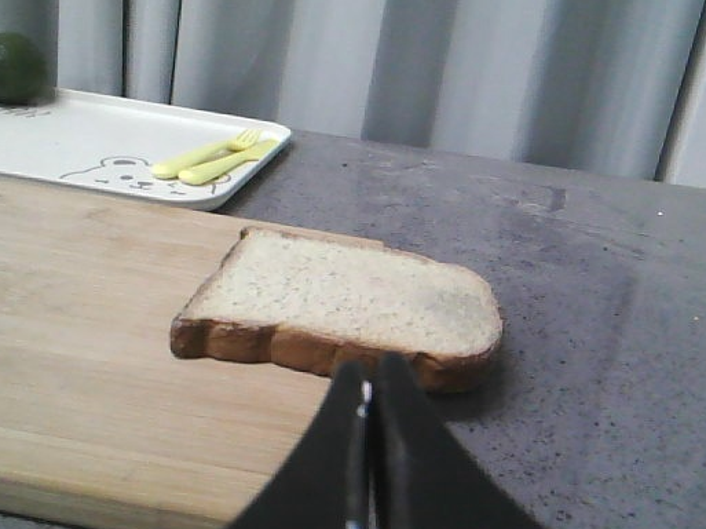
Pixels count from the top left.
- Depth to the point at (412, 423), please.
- 9.0 cm
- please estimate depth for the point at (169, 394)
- 26.0 cm
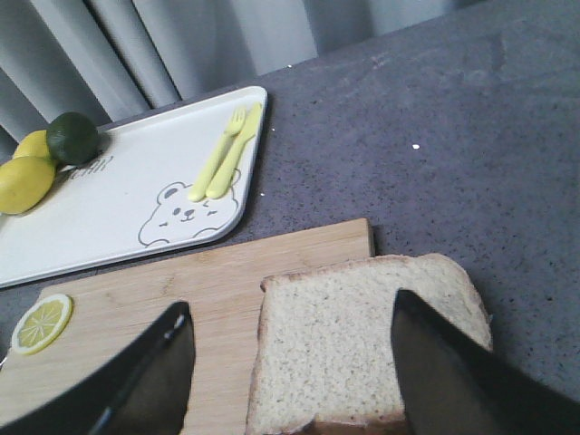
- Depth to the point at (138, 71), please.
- 65.8 cm
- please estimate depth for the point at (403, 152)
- 41.1 cm
